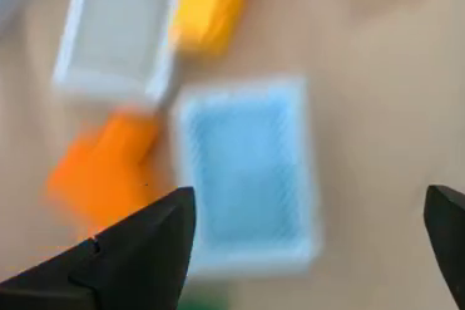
Query: Suppose a robot labels objects in order along a horizontal pass, and the blue-backed card at pixel (x=242, y=175) gets an earlier label than the orange brick at pixel (x=105, y=175). Did it start at the left or right?
Result: Right
Query: If the blue-backed card at pixel (x=242, y=175) were stacked directly on top of the orange brick at pixel (x=105, y=175), which way would the blue-backed card at pixel (x=242, y=175) have to shift sideways in the image: left or right?
Result: Left
